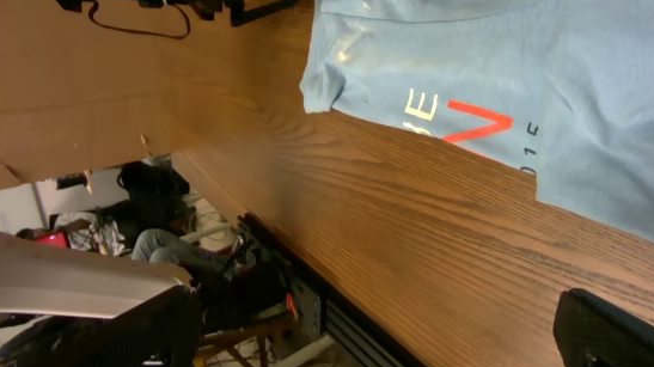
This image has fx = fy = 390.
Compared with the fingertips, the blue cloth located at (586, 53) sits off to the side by twelve centimetres to the right.
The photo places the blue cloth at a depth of twenty-two centimetres.
